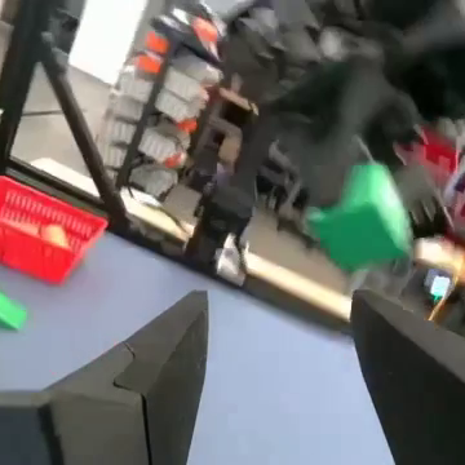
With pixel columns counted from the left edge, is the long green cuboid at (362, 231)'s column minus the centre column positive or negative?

positive

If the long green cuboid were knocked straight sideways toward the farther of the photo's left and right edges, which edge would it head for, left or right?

left

